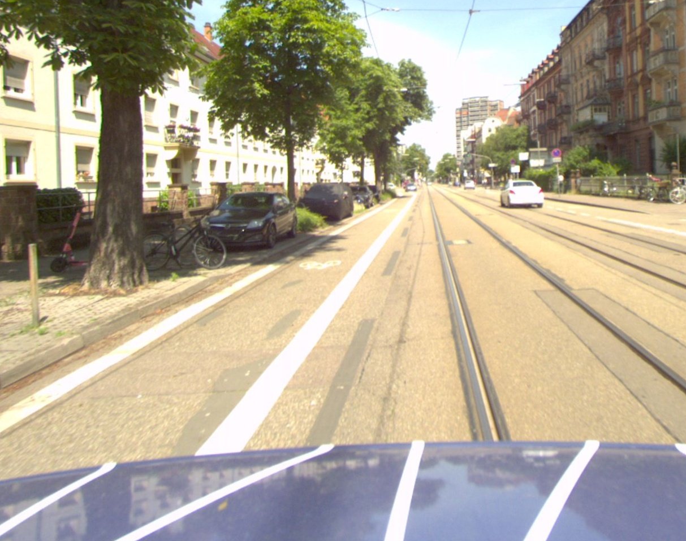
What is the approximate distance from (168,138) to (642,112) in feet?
113

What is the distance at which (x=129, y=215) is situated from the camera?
7.68 meters

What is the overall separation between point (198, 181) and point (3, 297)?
26.2m

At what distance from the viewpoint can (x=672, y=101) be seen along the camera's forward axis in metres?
30.2

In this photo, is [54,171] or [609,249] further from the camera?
[54,171]

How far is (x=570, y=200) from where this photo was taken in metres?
29.6

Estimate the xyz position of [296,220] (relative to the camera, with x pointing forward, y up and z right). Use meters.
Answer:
(15.90, 1.56, -1.29)

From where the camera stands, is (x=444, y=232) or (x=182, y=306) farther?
(x=444, y=232)

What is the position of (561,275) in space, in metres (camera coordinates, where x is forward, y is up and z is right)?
(8.13, -0.10, 3.62)

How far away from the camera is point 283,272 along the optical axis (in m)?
10.5

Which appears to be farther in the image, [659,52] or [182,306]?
[659,52]

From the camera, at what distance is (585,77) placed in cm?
4961

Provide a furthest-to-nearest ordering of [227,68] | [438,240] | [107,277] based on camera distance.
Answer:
[227,68] → [438,240] → [107,277]

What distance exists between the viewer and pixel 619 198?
26.9 metres

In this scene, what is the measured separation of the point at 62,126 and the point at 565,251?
20412 mm

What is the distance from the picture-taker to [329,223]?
22215 millimetres

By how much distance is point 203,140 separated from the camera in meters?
34.6

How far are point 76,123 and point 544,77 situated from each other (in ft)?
207

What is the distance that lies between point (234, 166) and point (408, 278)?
110 feet

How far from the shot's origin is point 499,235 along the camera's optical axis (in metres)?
13.9

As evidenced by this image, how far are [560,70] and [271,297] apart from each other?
6376 cm

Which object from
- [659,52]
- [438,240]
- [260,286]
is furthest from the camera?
[659,52]

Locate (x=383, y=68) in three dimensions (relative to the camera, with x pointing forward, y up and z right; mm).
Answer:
(35102, 14424, 2989)
